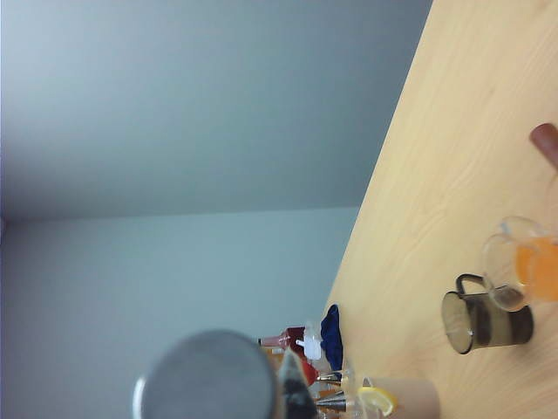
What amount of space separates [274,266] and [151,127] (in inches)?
47.48

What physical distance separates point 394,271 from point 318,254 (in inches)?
82.13

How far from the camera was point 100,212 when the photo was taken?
110.18 inches

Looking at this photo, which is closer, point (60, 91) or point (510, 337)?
point (510, 337)

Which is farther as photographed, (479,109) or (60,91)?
(60,91)

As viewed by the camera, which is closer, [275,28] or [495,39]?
[495,39]

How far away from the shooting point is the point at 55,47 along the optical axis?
1714 mm

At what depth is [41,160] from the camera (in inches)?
91.17

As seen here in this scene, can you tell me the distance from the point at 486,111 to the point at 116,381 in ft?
8.110

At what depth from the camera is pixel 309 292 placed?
2621 millimetres

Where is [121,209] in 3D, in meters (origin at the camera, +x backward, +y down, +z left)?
(-2.790, 0.012, 1.139)

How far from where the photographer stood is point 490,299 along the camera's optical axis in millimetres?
377

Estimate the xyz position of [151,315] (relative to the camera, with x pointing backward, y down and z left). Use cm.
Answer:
(-251.1, 67.6, 83.8)

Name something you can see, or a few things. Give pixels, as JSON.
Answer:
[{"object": "scoop", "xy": [209, 380]}]

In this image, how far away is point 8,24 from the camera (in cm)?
160.8

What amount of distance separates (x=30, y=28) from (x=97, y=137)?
0.661 m

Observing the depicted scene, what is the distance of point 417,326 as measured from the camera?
0.628 meters

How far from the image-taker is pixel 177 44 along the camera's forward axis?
1727mm
